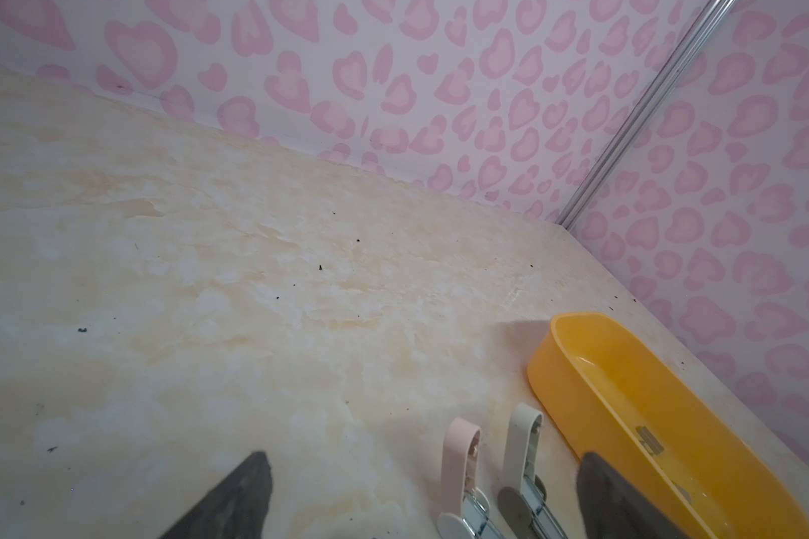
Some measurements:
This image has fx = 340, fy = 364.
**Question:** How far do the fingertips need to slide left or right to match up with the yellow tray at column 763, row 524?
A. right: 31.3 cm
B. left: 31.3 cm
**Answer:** A.

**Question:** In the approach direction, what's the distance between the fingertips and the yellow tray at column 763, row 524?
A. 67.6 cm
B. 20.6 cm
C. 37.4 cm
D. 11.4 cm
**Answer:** D.

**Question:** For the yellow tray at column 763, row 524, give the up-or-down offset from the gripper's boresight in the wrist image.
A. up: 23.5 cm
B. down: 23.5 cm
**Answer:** B.

